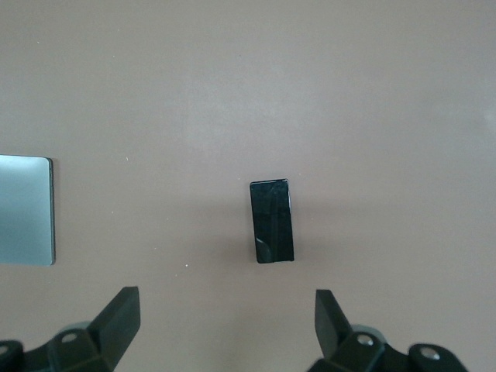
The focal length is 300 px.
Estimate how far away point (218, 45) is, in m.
0.53
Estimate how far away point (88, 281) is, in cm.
59.0
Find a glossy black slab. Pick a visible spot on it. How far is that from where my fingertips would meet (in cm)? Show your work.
Where the fingertips would meet: pixel (230, 296), depth: about 16.4 cm
Glossy black slab: pixel (271, 201), depth: about 55.5 cm
Forward = object depth - fingertip depth = 55.5 - 16.4 = 39.1 cm
Right of the fingertips: about 5.1 cm
Down from the fingertips: about -3.3 cm
Total distance = sqrt(forward^2 + right^2 + down^2) = sqrt(39.1^2 + 5.1^2 + (-3.3)^2) = 39.6 cm
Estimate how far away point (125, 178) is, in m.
0.56
